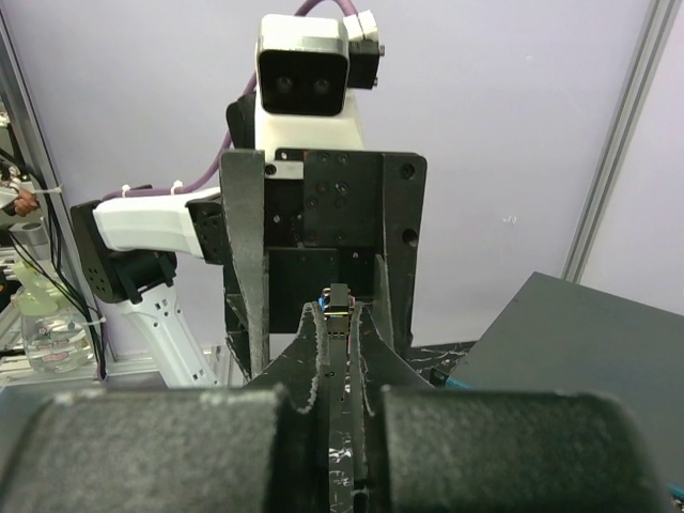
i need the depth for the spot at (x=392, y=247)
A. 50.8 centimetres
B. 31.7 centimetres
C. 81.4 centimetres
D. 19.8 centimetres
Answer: D.
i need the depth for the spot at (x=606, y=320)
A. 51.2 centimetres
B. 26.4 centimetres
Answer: A.
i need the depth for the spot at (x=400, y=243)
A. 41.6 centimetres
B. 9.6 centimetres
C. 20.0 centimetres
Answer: C.
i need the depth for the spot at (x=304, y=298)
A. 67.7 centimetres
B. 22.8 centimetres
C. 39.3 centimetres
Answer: B.
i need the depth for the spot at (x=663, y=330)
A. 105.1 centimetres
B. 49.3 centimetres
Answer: B.
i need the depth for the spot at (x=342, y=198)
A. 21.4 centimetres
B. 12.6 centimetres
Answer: A.
